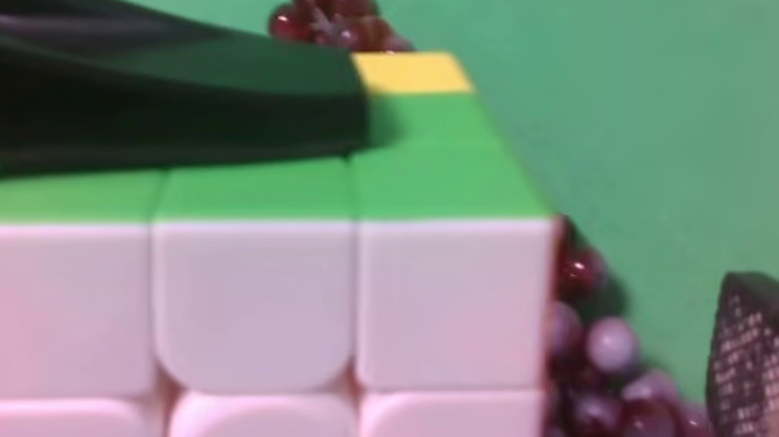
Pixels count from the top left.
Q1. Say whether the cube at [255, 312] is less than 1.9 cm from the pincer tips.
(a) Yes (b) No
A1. (b)

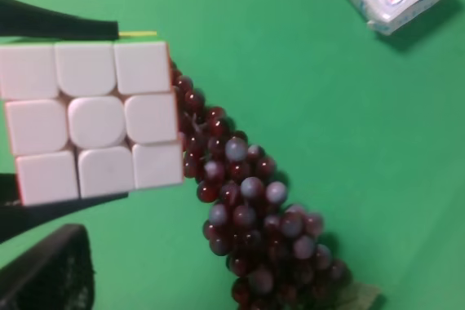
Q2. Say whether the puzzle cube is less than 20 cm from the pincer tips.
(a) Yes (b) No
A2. (a)

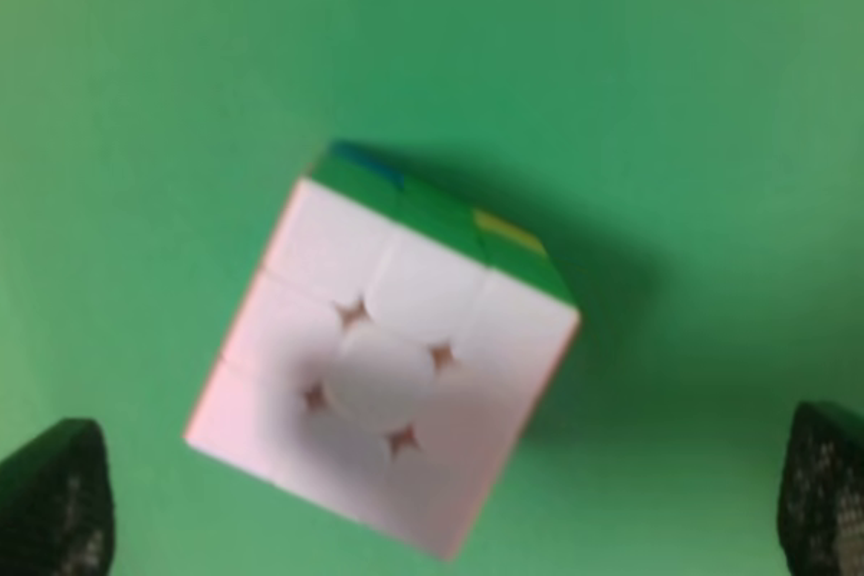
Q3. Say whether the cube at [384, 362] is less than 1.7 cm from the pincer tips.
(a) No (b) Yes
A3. (a)

